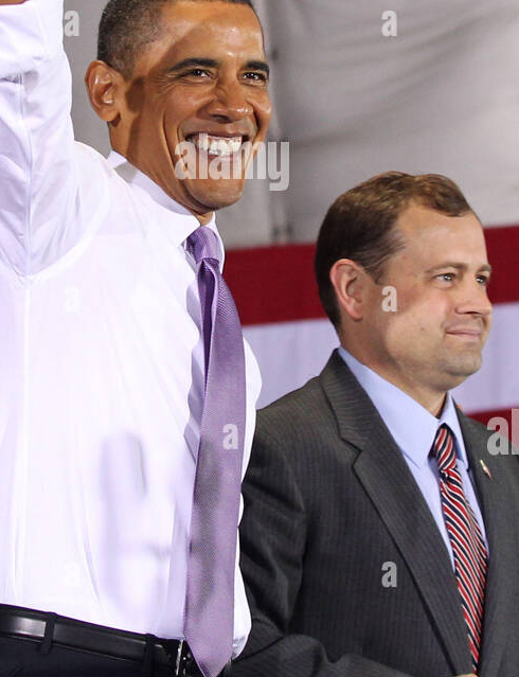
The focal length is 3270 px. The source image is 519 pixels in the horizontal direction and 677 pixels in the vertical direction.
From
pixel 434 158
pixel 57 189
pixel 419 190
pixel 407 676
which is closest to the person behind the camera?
pixel 57 189

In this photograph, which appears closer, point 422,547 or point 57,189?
point 57,189

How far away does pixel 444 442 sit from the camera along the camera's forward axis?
15.1 feet

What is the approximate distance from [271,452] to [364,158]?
5447 millimetres

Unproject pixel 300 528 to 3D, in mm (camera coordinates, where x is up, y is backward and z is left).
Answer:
(-251, -4357, -54)

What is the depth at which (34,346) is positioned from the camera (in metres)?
3.46

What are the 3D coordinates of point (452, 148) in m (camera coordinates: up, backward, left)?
(0.55, -9.51, -0.56)

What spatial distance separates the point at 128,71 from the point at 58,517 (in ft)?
2.39

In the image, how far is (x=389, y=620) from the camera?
425 centimetres

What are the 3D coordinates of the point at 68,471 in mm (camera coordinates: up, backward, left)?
(-139, -3415, 199)

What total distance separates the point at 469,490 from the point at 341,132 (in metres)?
5.39

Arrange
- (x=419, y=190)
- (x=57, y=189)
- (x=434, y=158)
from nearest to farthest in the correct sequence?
1. (x=57, y=189)
2. (x=419, y=190)
3. (x=434, y=158)

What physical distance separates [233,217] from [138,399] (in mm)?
6332

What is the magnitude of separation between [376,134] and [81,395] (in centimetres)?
637

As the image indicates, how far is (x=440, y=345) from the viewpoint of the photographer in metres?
4.54

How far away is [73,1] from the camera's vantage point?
10142 mm

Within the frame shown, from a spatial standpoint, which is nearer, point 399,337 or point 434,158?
point 399,337

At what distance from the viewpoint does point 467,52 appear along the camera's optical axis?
9.56 meters

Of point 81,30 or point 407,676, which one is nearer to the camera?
point 407,676

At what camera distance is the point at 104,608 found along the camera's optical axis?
3385 mm

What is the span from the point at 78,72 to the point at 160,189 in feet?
19.2

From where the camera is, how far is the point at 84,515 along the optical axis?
3405mm

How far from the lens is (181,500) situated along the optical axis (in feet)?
11.5
